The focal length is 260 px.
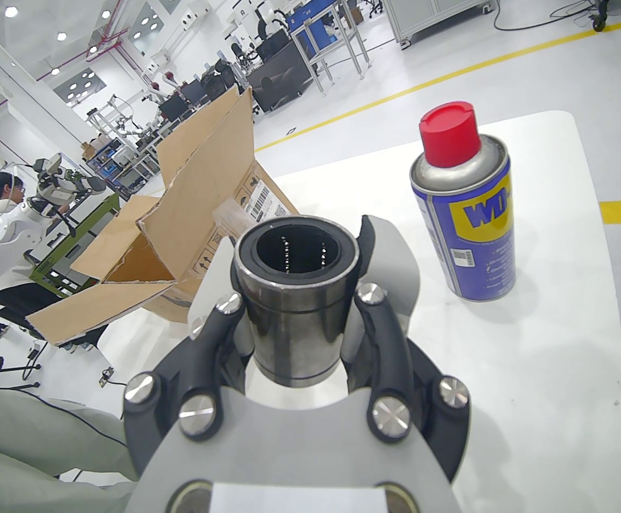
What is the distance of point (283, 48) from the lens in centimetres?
343.6

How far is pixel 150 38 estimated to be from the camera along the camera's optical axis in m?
5.223

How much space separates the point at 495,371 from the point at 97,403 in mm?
2186

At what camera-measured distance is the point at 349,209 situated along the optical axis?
0.461 meters

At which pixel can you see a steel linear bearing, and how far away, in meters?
[295,309], 0.092 meters

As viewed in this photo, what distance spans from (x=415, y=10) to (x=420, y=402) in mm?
3674

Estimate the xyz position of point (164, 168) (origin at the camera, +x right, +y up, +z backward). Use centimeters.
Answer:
(-33.5, 20.0, -55.2)

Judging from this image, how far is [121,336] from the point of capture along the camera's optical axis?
2.031 feet

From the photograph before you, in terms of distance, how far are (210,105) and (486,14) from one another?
3.278m

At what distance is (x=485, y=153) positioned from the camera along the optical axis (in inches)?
6.21

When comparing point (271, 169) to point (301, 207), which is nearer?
point (301, 207)

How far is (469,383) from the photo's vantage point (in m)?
0.233

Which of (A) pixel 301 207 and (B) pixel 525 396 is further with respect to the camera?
(A) pixel 301 207

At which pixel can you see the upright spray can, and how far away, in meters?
(466,219), 0.179 meters

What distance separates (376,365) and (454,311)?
9.66 inches

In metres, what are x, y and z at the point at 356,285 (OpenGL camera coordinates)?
(0.017, -0.011, -0.100)

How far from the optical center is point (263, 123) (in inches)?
158.38

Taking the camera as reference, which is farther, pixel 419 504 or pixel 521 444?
pixel 521 444

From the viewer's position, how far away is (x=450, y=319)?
271mm
